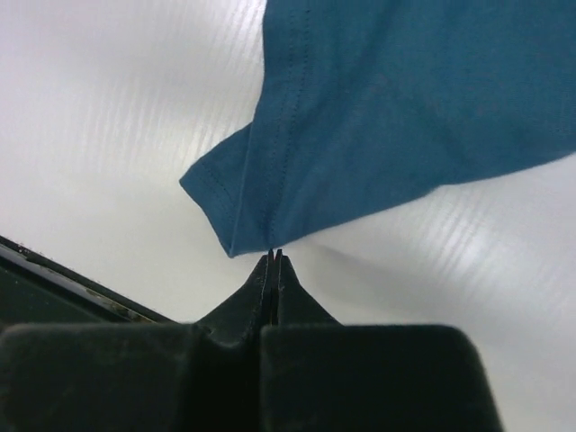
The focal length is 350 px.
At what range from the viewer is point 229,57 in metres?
0.165

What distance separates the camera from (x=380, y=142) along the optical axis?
0.527 feet

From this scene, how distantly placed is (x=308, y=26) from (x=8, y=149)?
189 mm

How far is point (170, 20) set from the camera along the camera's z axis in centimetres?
16.6

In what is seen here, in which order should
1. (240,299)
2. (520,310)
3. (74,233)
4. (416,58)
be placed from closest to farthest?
1. (240,299)
2. (416,58)
3. (520,310)
4. (74,233)

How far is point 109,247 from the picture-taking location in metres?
0.212

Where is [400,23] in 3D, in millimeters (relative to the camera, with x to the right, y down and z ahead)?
(47, -82, 148)

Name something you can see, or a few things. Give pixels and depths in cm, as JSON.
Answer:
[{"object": "teal shirt", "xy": [405, 118], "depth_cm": 15.7}]

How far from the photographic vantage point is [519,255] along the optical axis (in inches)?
6.42

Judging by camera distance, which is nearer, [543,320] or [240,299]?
[240,299]

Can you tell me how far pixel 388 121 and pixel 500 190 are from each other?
0.194 ft

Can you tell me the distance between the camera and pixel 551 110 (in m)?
0.142

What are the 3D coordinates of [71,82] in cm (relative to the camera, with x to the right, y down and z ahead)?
(-11.7, -7.2, 18.6)

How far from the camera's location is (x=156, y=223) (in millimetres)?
200

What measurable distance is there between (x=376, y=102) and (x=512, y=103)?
5.5 cm

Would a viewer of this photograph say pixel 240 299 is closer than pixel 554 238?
Yes

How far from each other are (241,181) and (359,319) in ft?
0.318

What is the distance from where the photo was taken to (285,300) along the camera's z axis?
0.097 meters
